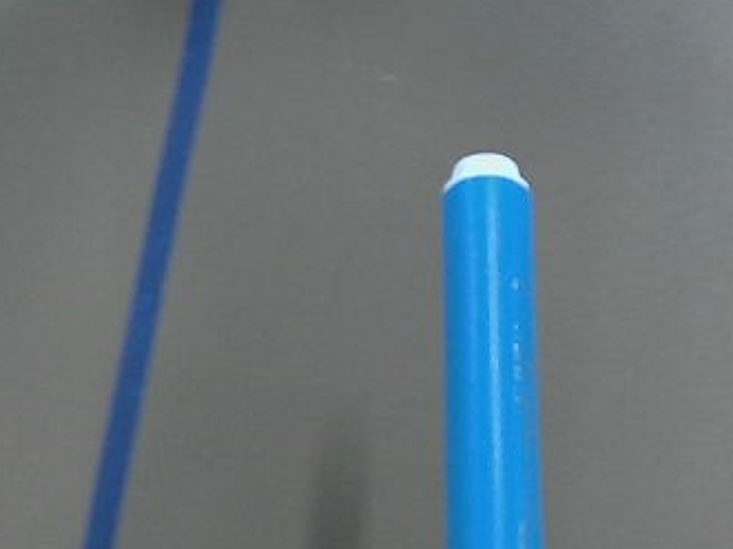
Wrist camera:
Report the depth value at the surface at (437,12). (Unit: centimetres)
I'd estimate 32.8 centimetres.
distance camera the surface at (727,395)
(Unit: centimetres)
Close to 29.6 centimetres.
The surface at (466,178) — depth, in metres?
About 0.162 metres from the camera.
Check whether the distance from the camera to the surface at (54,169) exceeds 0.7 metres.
no
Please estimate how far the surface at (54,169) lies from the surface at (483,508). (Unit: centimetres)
23.7 centimetres or so.
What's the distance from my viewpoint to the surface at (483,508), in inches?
I'd say 5.8 inches.
